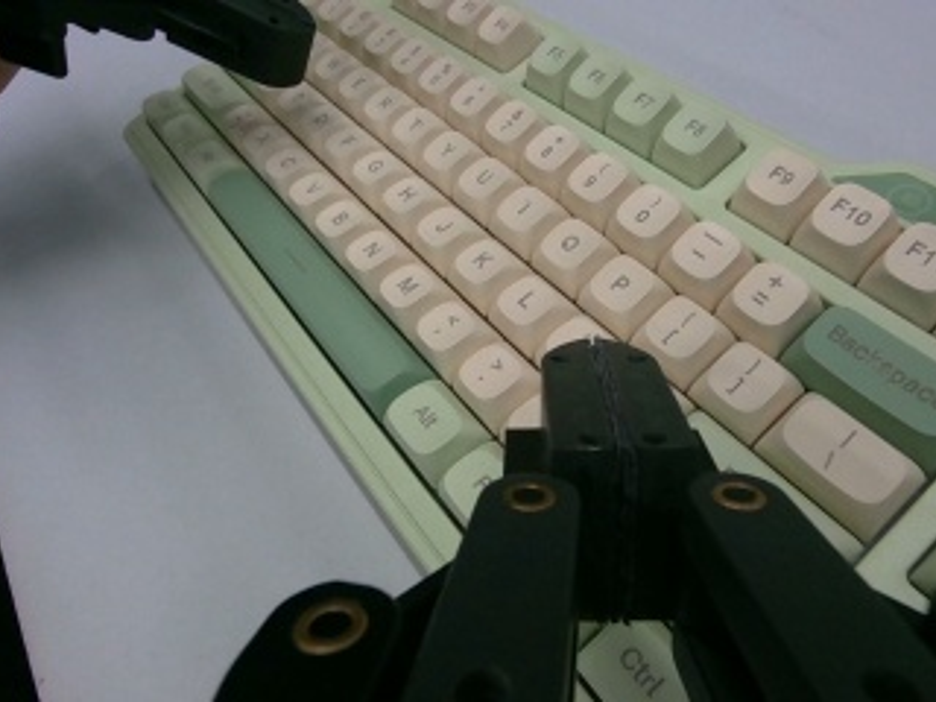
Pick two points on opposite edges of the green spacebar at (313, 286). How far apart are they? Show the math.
Actual span ≈ 1.7 cm
Endpoints: (290, 306), (338, 267)
Span in pixels = √((338 - 290)² + (306 - 267)²) = 62 px
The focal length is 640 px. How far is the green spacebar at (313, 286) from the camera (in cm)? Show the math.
Depth = focal length · actual span / span in pixels = 640 · 1.7 / 62 = 17.5 cm
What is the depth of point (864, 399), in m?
0.127
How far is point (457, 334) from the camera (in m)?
0.159
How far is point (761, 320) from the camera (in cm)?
14.0
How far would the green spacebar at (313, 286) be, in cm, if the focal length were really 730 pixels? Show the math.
Depth = focal length · actual span / span in pixels = 730 · 1.7 / 62 = 20.0 cm
